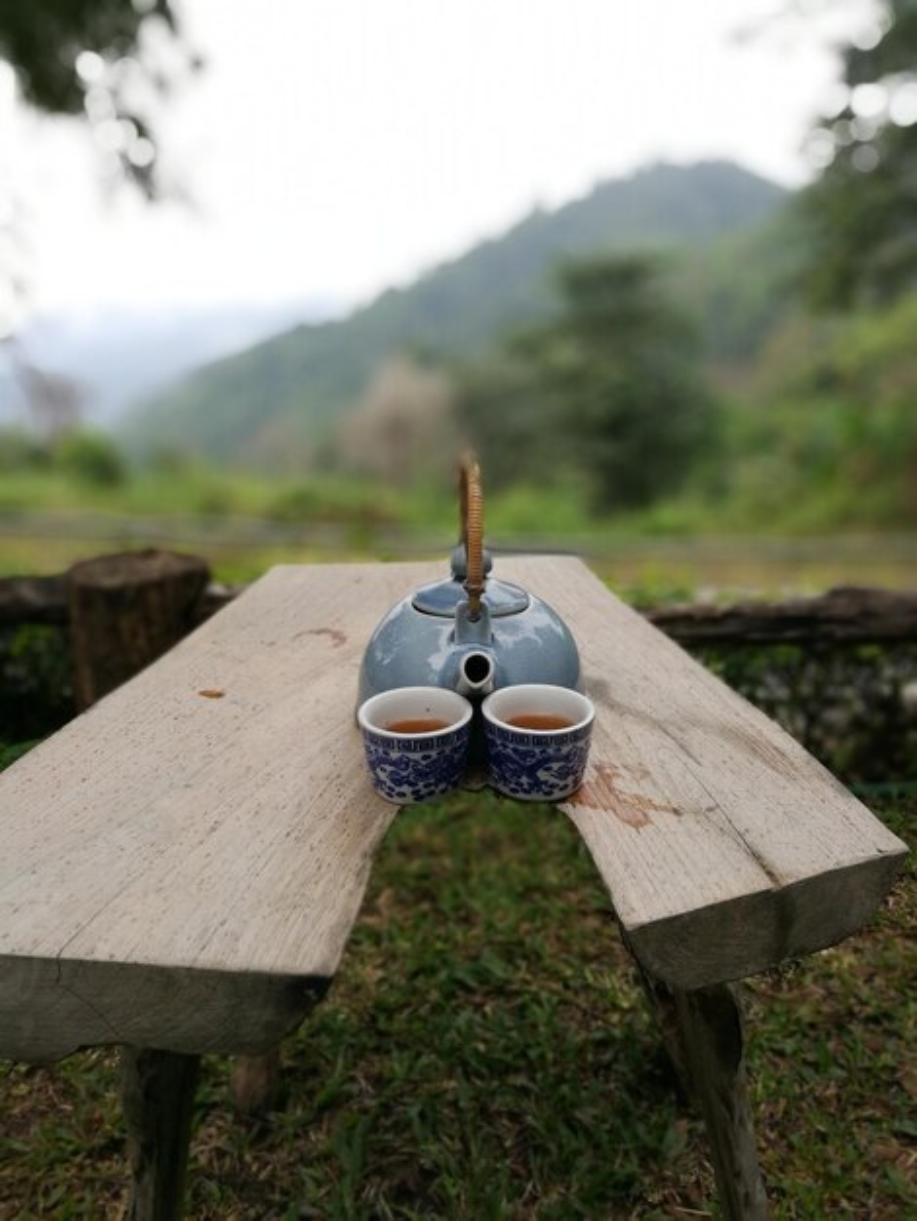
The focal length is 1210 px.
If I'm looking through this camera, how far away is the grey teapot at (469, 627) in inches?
31.1 in.
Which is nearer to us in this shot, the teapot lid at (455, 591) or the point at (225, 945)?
The point at (225, 945).
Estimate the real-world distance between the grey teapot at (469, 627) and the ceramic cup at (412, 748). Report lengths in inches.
4.5 in.
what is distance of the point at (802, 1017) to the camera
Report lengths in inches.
43.5 in.
